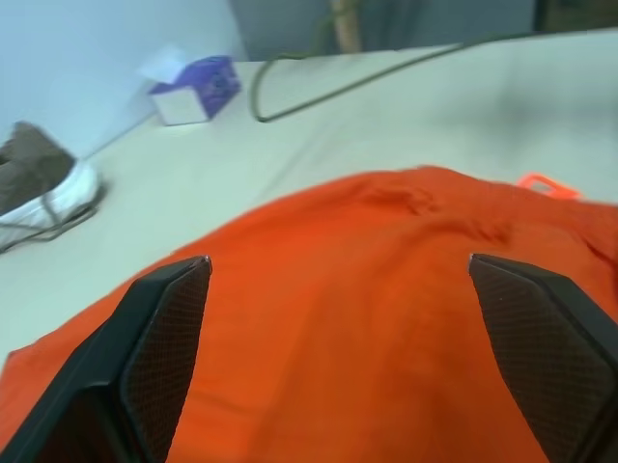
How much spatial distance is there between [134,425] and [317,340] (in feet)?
0.488

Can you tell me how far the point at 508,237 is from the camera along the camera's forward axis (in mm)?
231

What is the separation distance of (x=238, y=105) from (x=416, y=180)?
405 millimetres

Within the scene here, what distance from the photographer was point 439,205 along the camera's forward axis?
263 millimetres

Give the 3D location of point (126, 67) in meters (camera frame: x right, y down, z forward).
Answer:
(-0.298, -0.274, 0.614)

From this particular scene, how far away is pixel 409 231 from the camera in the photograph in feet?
0.783

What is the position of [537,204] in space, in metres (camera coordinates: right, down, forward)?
(0.149, -0.019, 0.245)

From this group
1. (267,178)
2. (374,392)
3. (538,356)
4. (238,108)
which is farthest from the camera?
(238,108)

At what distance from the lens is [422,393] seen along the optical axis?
175mm

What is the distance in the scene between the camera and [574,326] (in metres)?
0.065

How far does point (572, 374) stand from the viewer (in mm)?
65

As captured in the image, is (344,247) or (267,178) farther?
(267,178)

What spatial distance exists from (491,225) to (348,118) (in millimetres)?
268

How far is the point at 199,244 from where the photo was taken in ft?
0.969

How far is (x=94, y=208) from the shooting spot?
1.476 feet

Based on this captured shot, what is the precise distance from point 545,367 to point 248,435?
150mm

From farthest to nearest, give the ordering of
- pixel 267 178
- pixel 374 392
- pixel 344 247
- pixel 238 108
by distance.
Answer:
1. pixel 238 108
2. pixel 267 178
3. pixel 344 247
4. pixel 374 392

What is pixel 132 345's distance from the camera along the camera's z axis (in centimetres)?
6.2

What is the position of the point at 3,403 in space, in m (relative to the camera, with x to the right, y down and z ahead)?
(-0.190, 0.106, 0.233)

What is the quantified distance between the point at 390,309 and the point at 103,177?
470 millimetres

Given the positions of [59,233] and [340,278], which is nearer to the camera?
[340,278]

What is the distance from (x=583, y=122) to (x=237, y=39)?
67.8 cm

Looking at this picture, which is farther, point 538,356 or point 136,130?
point 136,130
